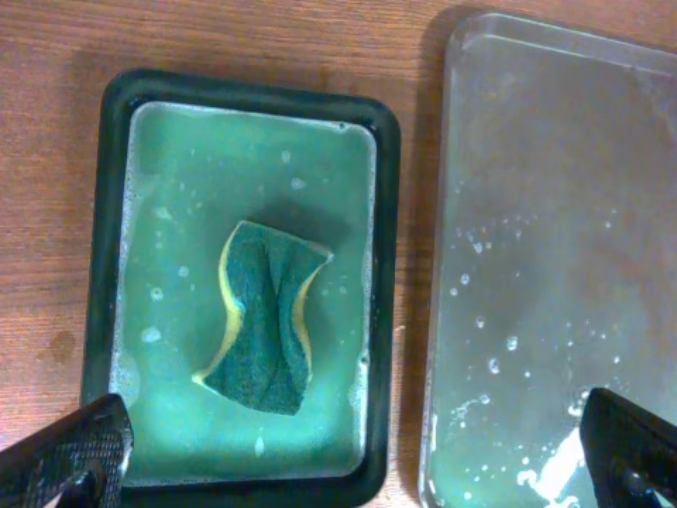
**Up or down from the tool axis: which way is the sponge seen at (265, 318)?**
Down

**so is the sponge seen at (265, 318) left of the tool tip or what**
Yes

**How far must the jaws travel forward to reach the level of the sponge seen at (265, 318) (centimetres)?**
18.4 cm

